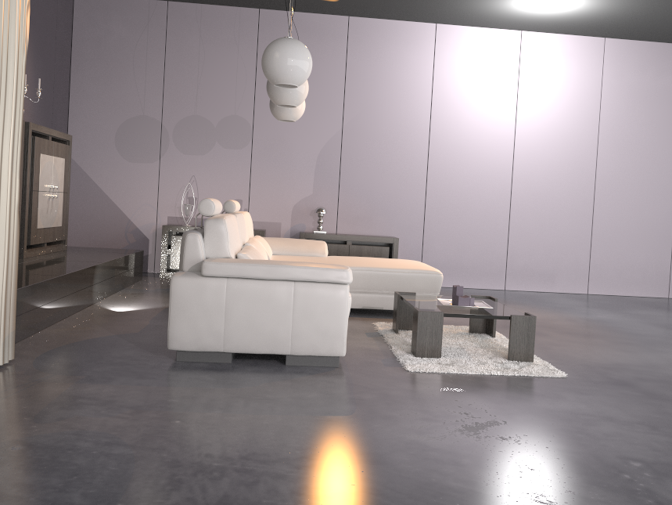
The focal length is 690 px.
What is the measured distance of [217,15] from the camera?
7.61 m

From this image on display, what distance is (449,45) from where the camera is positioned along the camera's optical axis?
25.6ft

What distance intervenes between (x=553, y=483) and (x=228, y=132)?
6.14 metres

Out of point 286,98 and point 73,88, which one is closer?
point 286,98

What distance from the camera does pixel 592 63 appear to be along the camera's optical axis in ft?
26.0

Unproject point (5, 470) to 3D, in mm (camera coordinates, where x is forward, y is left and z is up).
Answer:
(2131, 995, -653)

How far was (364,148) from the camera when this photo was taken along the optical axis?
7818 millimetres

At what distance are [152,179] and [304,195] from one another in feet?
5.55

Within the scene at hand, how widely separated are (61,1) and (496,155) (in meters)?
4.97

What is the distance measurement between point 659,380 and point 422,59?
16.4 ft

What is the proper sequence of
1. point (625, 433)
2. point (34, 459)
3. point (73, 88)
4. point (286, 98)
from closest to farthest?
1. point (34, 459)
2. point (625, 433)
3. point (286, 98)
4. point (73, 88)

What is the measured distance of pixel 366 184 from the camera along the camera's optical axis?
7845mm

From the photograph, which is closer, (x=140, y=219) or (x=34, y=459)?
(x=34, y=459)

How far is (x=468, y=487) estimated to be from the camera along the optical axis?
218 centimetres

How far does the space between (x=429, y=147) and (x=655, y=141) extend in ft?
8.86

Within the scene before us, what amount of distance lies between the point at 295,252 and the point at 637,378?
3.08 meters

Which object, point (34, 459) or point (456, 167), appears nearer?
point (34, 459)

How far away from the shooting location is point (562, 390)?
347 centimetres

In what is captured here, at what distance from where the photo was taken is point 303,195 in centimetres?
781

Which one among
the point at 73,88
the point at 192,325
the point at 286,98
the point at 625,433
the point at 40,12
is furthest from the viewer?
the point at 73,88

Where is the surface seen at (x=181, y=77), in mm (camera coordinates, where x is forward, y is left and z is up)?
(7632, 1710, 1928)

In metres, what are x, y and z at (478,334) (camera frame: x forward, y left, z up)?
(4.85, -1.00, -0.57)

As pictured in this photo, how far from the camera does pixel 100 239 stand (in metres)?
7.69
